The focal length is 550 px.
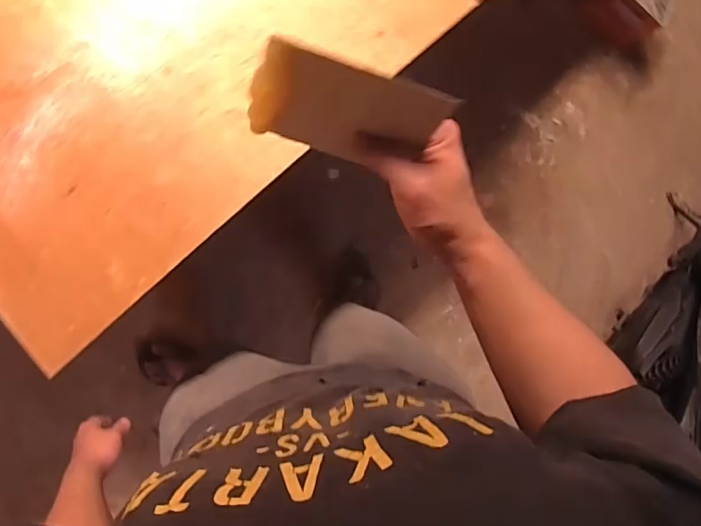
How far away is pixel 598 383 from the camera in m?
0.403

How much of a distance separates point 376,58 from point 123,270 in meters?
0.424

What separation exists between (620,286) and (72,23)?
174.8 cm

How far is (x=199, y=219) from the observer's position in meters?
0.653

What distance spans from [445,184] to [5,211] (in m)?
0.549

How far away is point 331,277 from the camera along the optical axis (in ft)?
4.720

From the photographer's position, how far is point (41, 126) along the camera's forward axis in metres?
0.606

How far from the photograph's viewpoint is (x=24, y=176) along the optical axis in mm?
602

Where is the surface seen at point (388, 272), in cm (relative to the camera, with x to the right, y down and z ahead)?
(10.0, 2.5, 145.5)

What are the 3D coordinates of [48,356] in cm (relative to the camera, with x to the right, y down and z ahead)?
(-37.9, 12.9, 62.0)

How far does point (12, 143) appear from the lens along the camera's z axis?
1.959 ft

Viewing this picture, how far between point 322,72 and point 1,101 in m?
0.512

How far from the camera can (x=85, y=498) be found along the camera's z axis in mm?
536

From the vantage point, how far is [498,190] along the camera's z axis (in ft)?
5.591

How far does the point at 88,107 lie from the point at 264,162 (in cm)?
23.9

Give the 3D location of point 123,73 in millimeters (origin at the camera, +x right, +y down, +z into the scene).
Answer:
(-291, -243, 637)

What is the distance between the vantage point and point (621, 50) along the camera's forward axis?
5.392 feet
